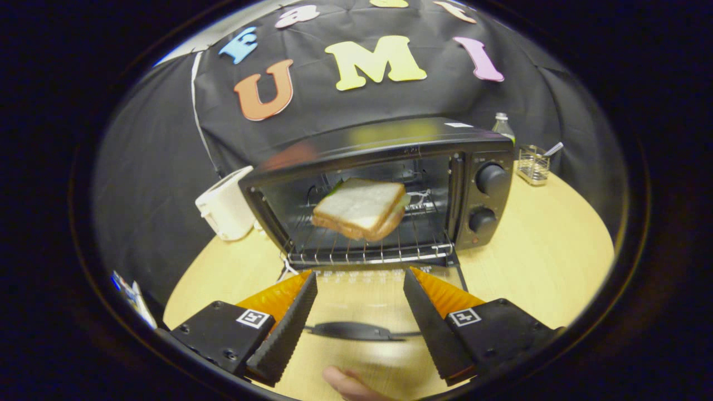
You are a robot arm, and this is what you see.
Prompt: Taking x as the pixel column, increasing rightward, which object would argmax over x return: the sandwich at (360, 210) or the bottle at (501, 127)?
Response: the bottle

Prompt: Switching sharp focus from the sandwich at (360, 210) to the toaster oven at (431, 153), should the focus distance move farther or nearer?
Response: nearer

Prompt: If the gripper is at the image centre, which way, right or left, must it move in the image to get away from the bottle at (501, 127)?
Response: left

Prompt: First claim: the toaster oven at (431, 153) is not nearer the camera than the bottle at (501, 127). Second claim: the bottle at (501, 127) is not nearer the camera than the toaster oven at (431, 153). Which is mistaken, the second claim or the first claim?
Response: the first claim

